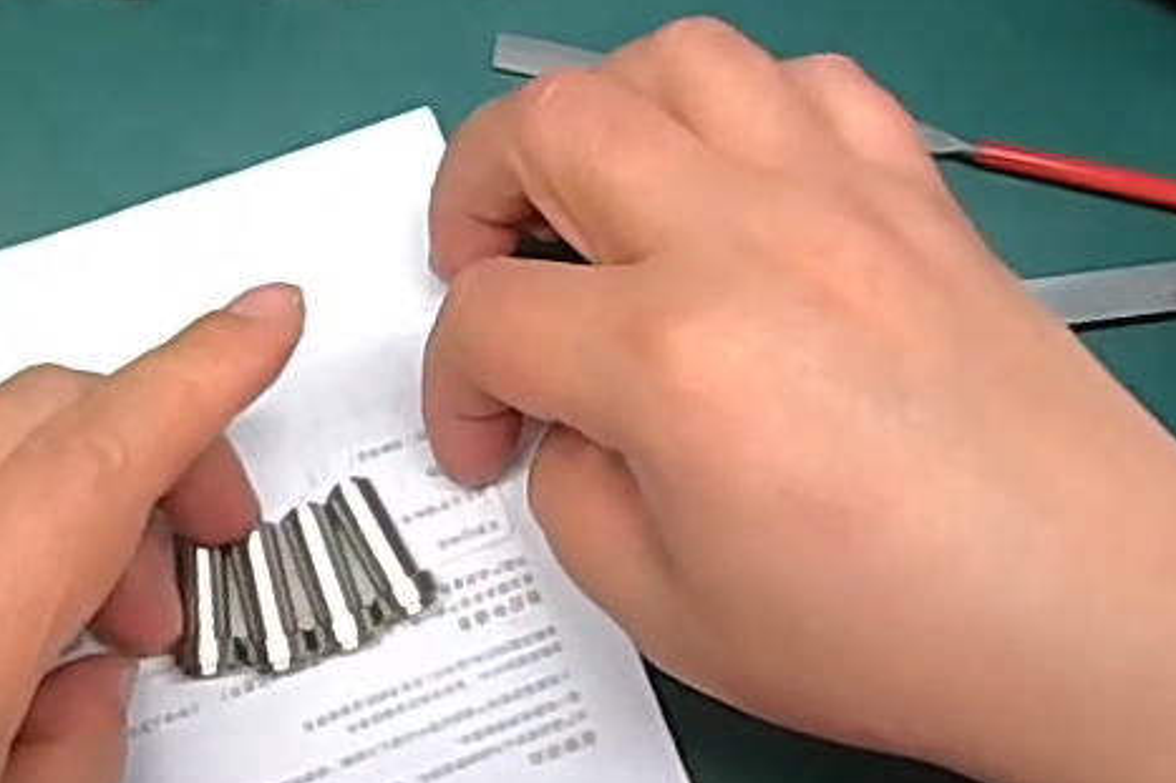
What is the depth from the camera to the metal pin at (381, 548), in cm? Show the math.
Edges: (341, 483), (421, 614)
Physical span across the line of sight ≈ 2.7 cm
Span in the image = sqrt((421 - 341)^2 + (614 - 483)^2) = 153 px
Focal length ≈ 1410 px
Distance from the camera = focal length * physical span / span in the image = 1410 * 2.7 / 153 = 24.9 cm
